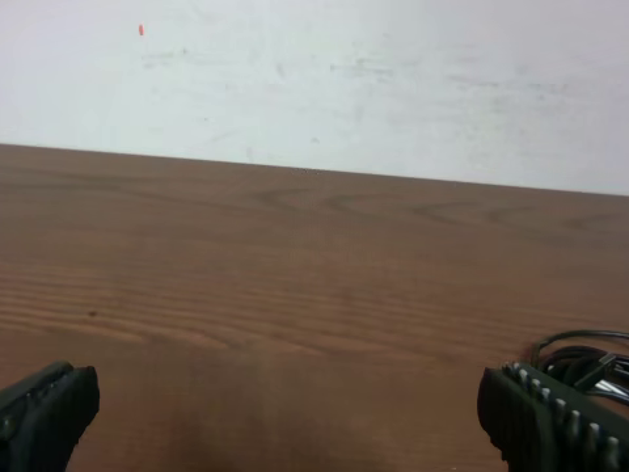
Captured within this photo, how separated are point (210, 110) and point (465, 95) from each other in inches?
13.36

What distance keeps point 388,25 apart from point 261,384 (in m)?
0.445

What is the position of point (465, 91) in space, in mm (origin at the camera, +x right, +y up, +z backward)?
(196, 189, -565)

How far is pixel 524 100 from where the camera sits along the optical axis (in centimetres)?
57.4

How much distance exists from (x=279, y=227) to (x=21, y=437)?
1.340 feet

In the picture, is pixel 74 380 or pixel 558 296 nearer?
pixel 74 380

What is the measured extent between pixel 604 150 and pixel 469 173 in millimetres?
186

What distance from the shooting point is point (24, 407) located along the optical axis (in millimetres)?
68

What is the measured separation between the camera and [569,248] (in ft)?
1.646

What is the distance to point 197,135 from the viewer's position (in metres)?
0.584

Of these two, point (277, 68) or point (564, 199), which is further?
point (564, 199)

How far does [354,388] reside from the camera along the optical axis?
0.297 metres

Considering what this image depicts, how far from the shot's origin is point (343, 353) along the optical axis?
1.065 feet

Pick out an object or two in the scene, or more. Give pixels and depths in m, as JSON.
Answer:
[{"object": "white wall", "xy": [393, 79], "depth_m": 0.555}]

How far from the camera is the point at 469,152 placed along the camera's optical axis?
0.609 metres

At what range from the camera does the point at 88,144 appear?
0.586 meters

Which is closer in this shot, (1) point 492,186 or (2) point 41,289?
(2) point 41,289

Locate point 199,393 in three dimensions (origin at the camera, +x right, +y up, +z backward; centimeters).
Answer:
(-7.6, -10.5, -27.8)
